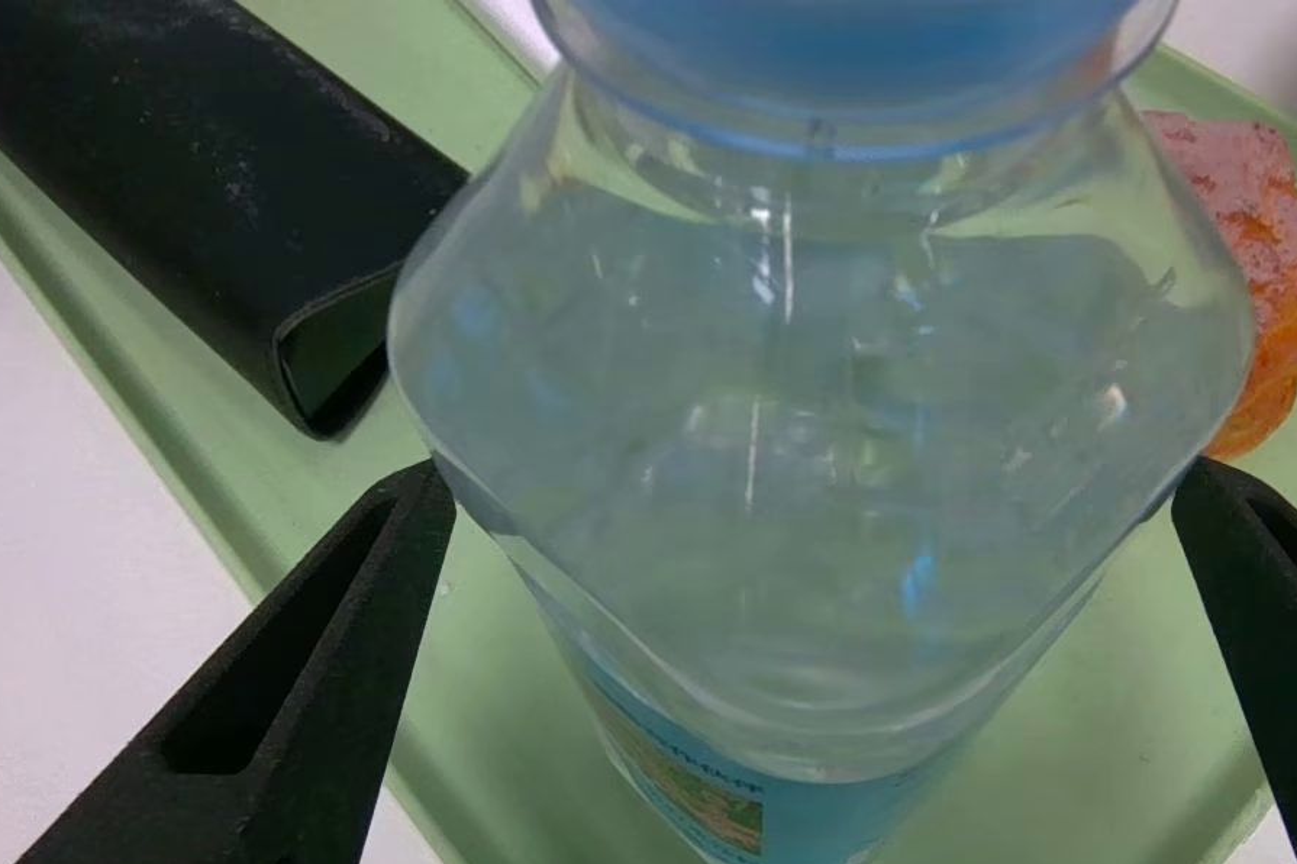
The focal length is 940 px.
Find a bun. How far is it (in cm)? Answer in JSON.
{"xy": [1258, 218], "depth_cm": 16.8}
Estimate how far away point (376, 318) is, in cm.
20.0
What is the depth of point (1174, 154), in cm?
17.4
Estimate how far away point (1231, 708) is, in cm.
18.3
